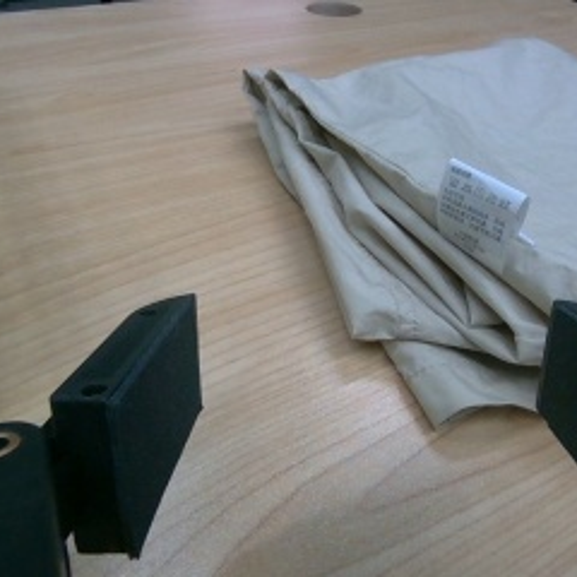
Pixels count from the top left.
the small white care label @ x=482, y=207 distance from lens ... 14 cm.
